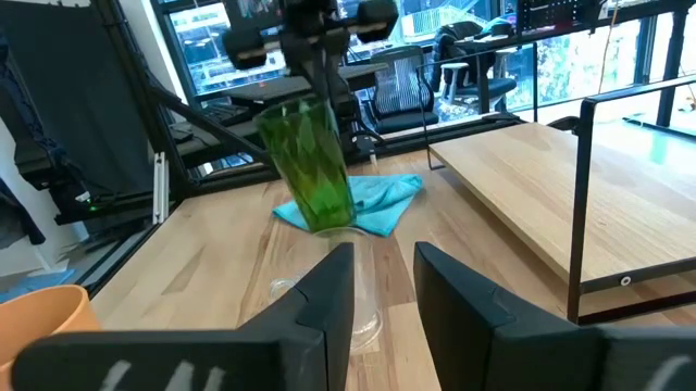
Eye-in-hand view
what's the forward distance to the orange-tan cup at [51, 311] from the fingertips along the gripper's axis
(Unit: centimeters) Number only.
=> 10.6
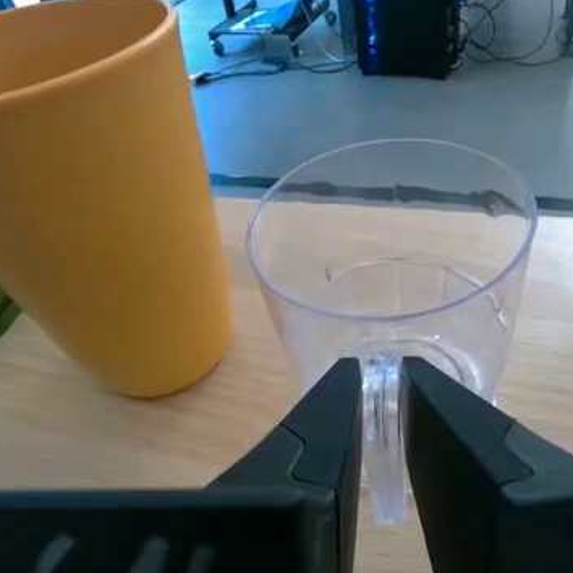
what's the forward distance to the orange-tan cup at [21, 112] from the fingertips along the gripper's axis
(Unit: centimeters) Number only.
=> 2.4
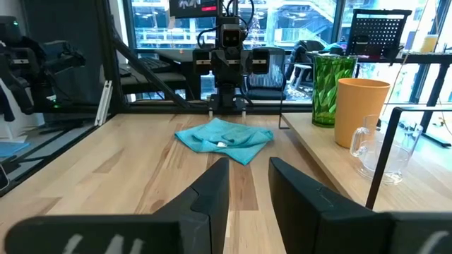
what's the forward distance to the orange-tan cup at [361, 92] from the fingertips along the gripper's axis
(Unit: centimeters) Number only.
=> 29.1
